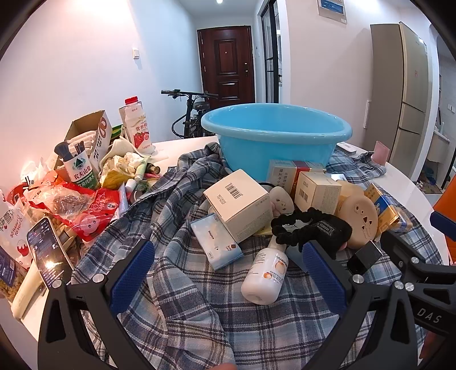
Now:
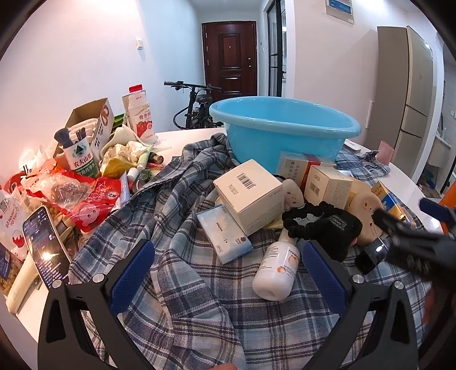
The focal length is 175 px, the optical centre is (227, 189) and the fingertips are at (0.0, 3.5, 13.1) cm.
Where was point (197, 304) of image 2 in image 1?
[189, 307]
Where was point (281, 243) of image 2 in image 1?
[269, 250]
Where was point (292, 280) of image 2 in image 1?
[280, 285]
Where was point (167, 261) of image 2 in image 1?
[161, 268]
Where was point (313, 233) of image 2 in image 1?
[300, 240]
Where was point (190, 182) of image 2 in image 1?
[184, 192]
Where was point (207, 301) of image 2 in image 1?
[198, 305]
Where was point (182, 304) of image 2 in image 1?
[176, 308]
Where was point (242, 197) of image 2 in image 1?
[229, 206]
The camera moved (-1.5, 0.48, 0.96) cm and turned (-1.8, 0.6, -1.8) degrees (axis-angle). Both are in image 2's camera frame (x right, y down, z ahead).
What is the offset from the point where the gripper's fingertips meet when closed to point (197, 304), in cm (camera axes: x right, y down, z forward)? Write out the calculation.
Match in image 1: (189, 307)
Lens distortion: too large to triangulate
Estimated depth ≈ 14.1 cm
Right of the camera ≈ -2.9 cm
Down from the camera ≈ 11.0 cm
From the fingertips = (right, down, depth) - fingertips = (-2.9, 11.0, 14.1) - (0.0, 3.5, 13.1) = (-2.9, 7.5, 1.0) cm
Between the fingers? no
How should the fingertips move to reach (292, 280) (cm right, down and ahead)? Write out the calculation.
Match in image 1: (280, 285)
Lens distortion: too large to triangulate
Estimated depth ≈ 14.2 cm
Right of the camera ≈ 6.2 cm
Down from the camera ≈ 8.6 cm
From the fingertips = (right, down, depth) - fingertips = (6.2, 8.6, 14.2) - (0.0, 3.5, 13.1) = (6.2, 5.1, 1.1) cm
Between the fingers? no
